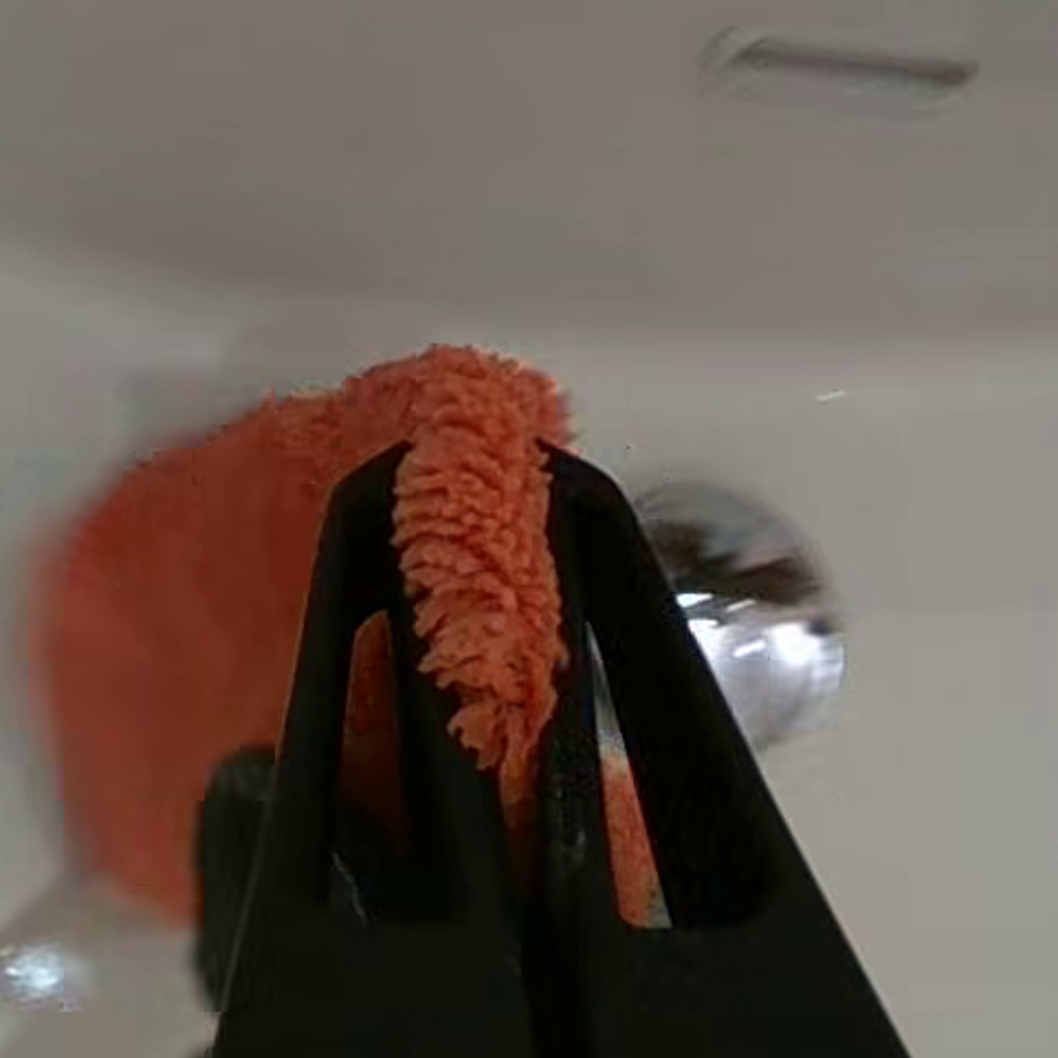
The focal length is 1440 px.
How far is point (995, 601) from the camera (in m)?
0.385
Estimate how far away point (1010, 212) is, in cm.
35.6
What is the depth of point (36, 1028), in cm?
29.0
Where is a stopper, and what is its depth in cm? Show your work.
Pixel: (755, 614)
Edges: (697, 482), (815, 713)
Apparent span = √((815 − 697)² + (713 − 482)²) = 259 px
Physical span ≈ 6.5 cm
Depth = focal length × physical span / apparent span = 1440 × 6.5 / 259 = 36.1 cm
